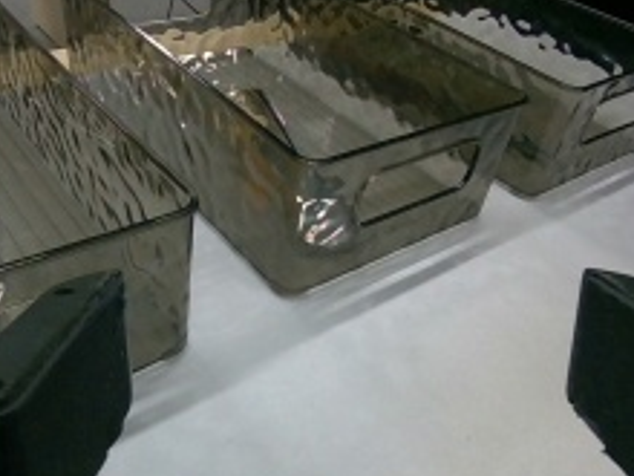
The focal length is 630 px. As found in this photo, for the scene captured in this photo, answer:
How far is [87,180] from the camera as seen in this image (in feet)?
0.986

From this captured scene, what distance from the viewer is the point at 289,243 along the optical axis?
0.278m

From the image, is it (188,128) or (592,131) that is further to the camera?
(592,131)

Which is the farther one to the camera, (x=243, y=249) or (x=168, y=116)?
(x=168, y=116)

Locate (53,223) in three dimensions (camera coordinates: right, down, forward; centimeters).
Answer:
(-13.3, -0.7, 31.1)

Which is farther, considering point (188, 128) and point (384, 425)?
point (188, 128)

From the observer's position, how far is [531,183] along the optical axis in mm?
394

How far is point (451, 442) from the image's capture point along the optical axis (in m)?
0.246

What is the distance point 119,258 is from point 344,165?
3.99 inches

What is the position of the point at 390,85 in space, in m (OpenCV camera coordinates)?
(0.047, -0.097, 0.406)

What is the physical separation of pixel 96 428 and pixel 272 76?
432 mm

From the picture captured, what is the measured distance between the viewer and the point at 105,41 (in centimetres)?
36.6

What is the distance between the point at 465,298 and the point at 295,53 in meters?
0.248

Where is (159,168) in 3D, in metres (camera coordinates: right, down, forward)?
(-0.059, -0.026, 0.234)

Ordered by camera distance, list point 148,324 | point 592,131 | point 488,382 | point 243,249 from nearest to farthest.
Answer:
point 148,324
point 488,382
point 243,249
point 592,131

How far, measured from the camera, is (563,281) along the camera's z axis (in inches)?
13.38

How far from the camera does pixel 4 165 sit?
0.342m

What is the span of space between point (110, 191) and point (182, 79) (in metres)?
0.067

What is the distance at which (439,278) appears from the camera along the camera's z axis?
327 millimetres

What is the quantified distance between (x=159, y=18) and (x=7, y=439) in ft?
1.460

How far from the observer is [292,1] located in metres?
0.459

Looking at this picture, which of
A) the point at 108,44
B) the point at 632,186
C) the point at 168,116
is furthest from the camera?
the point at 632,186

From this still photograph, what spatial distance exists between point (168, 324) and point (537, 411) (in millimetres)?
159
